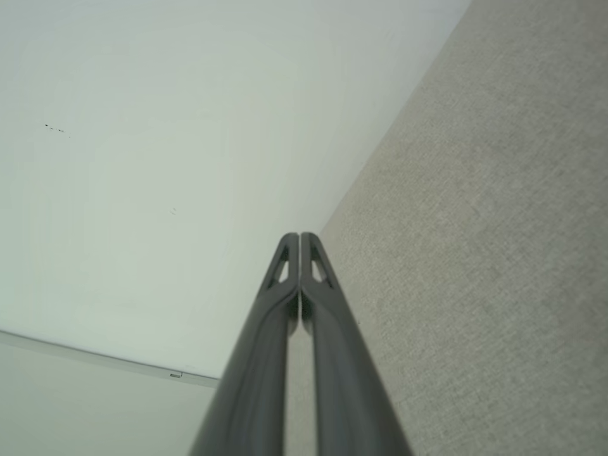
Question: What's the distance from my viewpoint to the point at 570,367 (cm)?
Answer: Roughly 13.0 centimetres.

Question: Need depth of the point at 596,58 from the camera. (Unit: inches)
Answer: About 6.4 inches.

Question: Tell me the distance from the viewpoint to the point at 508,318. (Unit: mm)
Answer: Its depth is about 160 millimetres.

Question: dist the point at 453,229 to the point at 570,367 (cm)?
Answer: ~10.4 centimetres

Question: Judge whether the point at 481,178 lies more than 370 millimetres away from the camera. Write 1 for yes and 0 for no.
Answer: 0

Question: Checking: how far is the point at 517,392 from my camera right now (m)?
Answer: Looks like 0.145 metres.

